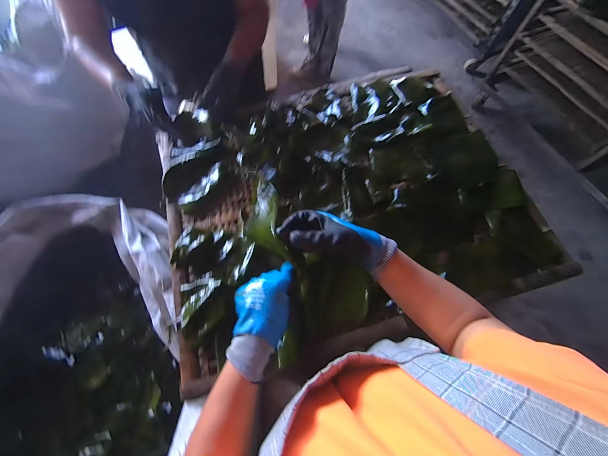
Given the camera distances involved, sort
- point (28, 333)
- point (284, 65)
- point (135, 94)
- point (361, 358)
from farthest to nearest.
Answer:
point (284, 65) > point (28, 333) > point (135, 94) > point (361, 358)

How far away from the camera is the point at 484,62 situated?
6.408 feet

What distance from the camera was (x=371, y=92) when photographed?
0.859 meters

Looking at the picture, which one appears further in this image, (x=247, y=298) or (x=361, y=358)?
(x=247, y=298)

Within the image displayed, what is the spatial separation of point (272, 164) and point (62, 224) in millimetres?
959

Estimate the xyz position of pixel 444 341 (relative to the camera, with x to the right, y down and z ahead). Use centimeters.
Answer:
(20.0, 16.1, 36.8)

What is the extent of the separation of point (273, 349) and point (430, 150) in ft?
2.289

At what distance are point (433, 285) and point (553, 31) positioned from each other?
77.74 inches

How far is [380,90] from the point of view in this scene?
879mm

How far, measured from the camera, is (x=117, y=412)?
87.6cm

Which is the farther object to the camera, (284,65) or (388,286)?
(284,65)

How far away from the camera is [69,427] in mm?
882

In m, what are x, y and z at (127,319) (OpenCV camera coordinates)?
(-0.733, 0.379, 1.071)

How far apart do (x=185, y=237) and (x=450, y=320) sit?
1.929 ft

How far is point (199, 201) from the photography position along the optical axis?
70.4cm

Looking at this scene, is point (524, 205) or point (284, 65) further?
point (284, 65)

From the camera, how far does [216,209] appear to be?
69.6 cm

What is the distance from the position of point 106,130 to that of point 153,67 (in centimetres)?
90.5

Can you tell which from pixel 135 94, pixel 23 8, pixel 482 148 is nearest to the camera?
pixel 135 94

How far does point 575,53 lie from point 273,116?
183.9cm

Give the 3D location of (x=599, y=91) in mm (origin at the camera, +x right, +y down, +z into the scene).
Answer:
(1639, -761, 1435)

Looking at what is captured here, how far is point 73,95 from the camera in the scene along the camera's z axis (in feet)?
4.378

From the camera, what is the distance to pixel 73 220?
1022mm
